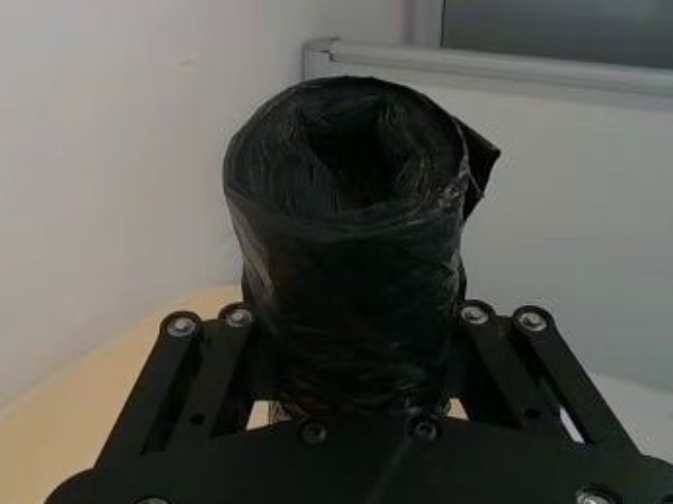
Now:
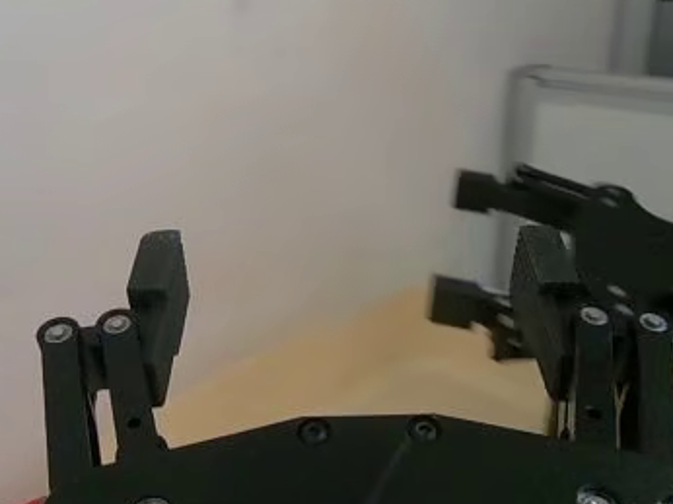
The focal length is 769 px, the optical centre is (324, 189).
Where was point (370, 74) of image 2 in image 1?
[132, 54]
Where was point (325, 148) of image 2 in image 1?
[81, 143]
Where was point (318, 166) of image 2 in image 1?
[73, 165]
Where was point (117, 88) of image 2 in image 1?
out of view
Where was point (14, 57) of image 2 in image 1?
out of view
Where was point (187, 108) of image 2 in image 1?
out of view
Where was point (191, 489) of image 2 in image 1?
on the gripper
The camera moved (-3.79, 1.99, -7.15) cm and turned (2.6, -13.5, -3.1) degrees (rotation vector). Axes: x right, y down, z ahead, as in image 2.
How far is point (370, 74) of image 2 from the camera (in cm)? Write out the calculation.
Same point in image 1: (132, 54)
Lens distortion: small
With the camera's turn undone = (132, 54) rotated by (-2.6, 13.5, 3.1) degrees = (324, 88)
Parallax in x = 324 − 370 = -46 px
Pixels from centre = 324 − 324 = 0 px
Depth = (focal length × move right − pixels from centre × move ahead) ÷ parallax = (769 × (-3.79) − 0 × (-7.15)) ÷ (-46) = (-2914.51 − 0) ÷ (-46) = -2914.51 ÷ (-46) = 63.4 cm
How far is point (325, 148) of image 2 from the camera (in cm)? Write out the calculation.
Same point in image 1: (81, 143)
Lens distortion: small
With the camera's turn undone = (81, 143) rotated by (-2.6, 13.5, 3.1) degrees = (272, 172)
Parallax in x = 272 − 325 = -53 px
Pixels from centre = 272 − 324 = -52 px
Depth = (focal length × move right − pixels from centre × move ahead) ÷ parallax = (769 × (-3.79) − (-52) × (-7.15)) ÷ (-53) = (-2914.51 − 371.8) ÷ (-53) = -3286.31 ÷ (-53) = 62.0 cm
